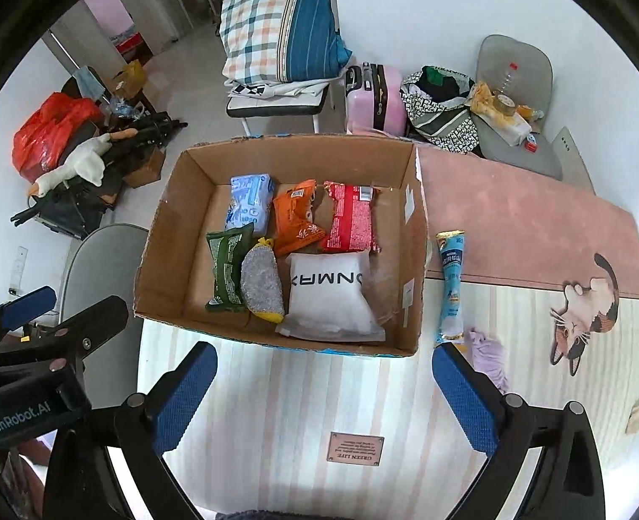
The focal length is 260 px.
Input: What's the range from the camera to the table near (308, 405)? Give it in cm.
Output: About 29.7 cm from the camera.
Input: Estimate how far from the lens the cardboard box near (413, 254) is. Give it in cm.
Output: Depth: 27.3 cm.
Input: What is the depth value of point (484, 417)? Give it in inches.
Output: The depth is 2.4 in.
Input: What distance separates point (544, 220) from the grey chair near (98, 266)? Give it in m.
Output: Looks like 0.763 m.
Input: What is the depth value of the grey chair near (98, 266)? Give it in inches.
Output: Roughly 12.3 in.
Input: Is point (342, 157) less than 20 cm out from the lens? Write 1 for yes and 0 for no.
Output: 0
